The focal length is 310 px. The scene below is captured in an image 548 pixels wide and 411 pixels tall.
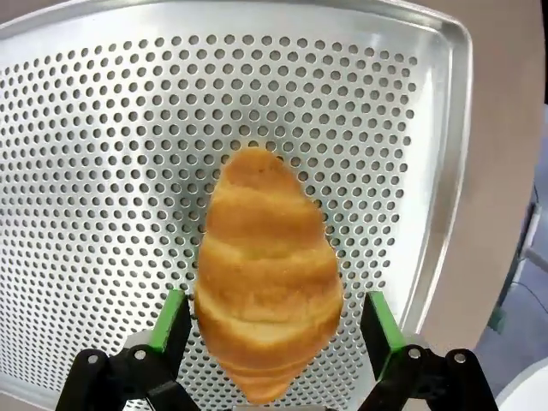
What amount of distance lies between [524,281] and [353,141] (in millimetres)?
1849

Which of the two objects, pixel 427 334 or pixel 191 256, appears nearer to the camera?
pixel 191 256

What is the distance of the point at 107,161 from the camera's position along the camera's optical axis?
0.136 m

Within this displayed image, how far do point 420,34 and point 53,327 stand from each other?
0.290 metres

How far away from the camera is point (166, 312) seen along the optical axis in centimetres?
11.5

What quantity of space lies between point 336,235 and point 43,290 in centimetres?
18.8

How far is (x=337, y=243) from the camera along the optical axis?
0.162 m

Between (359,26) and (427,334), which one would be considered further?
(427,334)

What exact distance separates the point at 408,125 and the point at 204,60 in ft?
0.340

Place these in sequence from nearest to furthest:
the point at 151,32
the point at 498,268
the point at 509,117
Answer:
the point at 151,32, the point at 509,117, the point at 498,268

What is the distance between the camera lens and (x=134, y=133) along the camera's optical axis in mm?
133

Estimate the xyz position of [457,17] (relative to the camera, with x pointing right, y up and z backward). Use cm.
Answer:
(10.0, 10.6, -12.4)

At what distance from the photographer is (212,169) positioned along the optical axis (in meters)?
0.142

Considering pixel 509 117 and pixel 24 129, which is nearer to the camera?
pixel 24 129

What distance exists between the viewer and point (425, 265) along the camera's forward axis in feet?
0.544

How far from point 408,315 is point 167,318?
0.485 feet

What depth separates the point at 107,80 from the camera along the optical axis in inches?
4.83

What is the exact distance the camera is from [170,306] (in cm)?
12.0

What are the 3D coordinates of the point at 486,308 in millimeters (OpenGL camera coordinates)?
(166, -76, -193)

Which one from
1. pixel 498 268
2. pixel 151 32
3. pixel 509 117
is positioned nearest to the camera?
pixel 151 32

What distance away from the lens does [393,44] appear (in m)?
0.128

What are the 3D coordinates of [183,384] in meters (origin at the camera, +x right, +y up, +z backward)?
(-0.065, -0.122, -0.189)

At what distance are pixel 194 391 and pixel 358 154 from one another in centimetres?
19.2
